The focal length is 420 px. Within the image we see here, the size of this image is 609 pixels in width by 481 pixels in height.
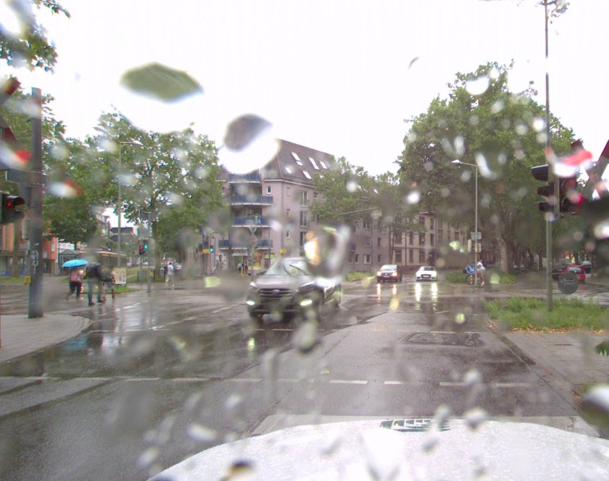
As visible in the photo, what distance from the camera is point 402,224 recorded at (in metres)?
61.5

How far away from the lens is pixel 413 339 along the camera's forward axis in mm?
7796

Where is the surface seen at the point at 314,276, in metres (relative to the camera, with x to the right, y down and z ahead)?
(0.32, 0.94, 11.31)

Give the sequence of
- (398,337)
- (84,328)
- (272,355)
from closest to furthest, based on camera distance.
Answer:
(398,337) → (272,355) → (84,328)

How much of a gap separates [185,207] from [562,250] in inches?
1352

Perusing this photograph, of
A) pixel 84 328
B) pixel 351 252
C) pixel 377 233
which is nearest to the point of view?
pixel 84 328

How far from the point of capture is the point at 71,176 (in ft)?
143

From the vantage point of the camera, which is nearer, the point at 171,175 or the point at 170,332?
the point at 170,332

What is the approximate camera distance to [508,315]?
30.9 feet

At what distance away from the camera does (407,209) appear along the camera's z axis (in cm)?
6164

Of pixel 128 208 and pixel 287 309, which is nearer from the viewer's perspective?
pixel 287 309

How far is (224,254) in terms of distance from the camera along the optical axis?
57825 millimetres

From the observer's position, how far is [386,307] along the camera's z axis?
43.1 feet

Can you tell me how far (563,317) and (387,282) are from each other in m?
25.3

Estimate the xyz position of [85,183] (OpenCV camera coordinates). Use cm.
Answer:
(-1509, -392, 3552)

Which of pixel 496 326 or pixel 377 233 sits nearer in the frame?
pixel 496 326

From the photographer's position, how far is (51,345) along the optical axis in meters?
9.48

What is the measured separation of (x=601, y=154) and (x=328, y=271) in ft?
25.7

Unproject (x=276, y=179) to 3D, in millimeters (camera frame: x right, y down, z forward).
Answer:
(-2950, -7546, 56117)

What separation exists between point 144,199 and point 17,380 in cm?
3662

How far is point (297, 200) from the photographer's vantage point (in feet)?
190

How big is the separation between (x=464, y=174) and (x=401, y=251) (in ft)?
129

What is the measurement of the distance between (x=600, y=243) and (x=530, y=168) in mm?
37322
